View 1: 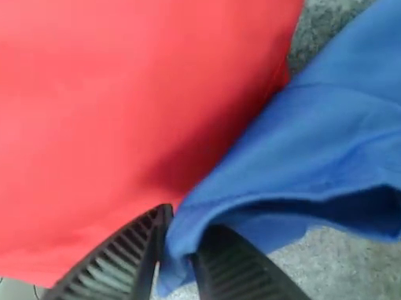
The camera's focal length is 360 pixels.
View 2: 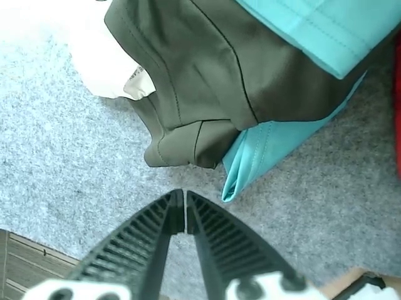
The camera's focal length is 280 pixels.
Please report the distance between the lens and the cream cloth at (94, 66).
Roughly 20.8 cm

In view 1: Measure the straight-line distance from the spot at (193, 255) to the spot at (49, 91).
Roughly 7.1 cm

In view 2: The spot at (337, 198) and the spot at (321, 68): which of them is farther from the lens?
The spot at (337, 198)

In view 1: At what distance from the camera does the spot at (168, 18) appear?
Roughly 11.9 cm

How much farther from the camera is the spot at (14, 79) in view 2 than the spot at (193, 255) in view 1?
16.2 cm

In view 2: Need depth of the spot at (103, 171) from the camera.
Roughly 25.9 cm

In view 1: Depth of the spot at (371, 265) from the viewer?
Roughly 21.1 cm

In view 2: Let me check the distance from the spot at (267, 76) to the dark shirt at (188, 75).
Roughly 5.7 cm

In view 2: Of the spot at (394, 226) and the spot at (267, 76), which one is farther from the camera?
The spot at (394, 226)

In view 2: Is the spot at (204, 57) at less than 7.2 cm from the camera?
No

